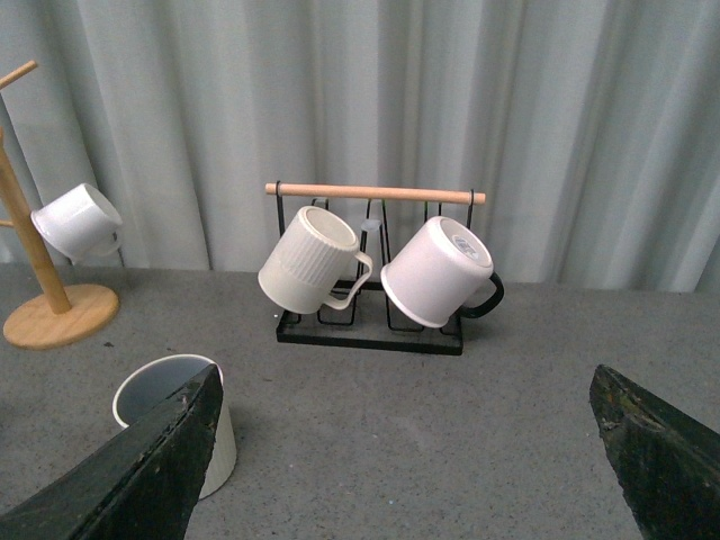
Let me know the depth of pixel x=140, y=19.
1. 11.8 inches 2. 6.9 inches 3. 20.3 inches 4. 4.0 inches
3
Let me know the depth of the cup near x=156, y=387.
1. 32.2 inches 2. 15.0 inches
2
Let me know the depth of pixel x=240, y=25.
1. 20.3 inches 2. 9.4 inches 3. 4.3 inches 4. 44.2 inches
1
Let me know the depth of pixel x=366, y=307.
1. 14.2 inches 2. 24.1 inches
2
